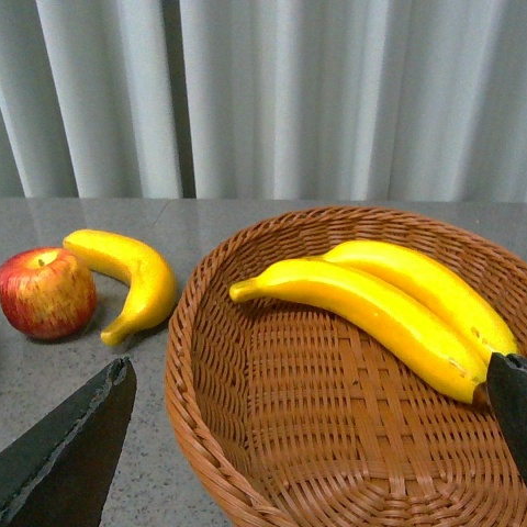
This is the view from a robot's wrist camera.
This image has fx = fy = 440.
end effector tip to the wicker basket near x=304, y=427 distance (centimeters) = 18.8
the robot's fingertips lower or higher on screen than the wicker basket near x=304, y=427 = higher
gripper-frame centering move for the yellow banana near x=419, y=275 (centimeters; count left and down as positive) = -11.8, 11.1
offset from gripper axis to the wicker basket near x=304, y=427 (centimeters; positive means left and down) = -1.7, 15.2
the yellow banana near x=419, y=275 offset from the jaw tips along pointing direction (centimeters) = 22.7
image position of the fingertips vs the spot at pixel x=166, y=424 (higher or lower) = higher
